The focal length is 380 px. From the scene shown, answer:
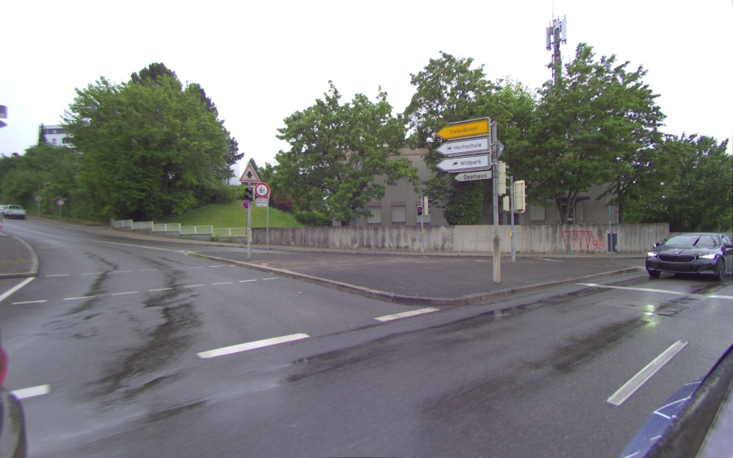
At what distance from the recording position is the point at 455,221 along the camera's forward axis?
2686 centimetres

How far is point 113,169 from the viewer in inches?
1416

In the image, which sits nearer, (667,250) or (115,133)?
(667,250)

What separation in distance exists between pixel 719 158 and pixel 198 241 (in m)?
51.9

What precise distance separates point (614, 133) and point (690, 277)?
50.2ft

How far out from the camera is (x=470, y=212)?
2634 centimetres

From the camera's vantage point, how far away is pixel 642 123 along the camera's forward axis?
1049 inches

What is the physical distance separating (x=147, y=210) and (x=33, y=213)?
33987mm

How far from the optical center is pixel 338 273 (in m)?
11.0

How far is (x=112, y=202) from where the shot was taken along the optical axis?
125ft

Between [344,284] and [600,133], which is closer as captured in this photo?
[344,284]

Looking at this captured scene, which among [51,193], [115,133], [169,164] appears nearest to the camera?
[115,133]

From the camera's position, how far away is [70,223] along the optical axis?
152 feet

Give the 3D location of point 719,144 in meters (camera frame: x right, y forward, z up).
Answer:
(41.47, 43.90, 8.93)

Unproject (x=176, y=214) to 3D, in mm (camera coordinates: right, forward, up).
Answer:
(-21300, 43641, 1132)

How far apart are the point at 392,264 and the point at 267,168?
17.5 metres

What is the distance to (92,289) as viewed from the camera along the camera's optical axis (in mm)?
8782

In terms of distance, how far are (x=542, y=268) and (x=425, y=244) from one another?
40.0 feet

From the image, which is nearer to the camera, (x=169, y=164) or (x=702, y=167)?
(x=169, y=164)

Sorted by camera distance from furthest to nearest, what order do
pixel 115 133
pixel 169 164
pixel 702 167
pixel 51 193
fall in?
1. pixel 51 193
2. pixel 702 167
3. pixel 169 164
4. pixel 115 133

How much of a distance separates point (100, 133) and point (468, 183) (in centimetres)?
3366

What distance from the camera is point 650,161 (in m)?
30.1

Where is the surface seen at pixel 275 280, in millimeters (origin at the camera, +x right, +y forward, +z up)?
(-2378, 10437, -1479)
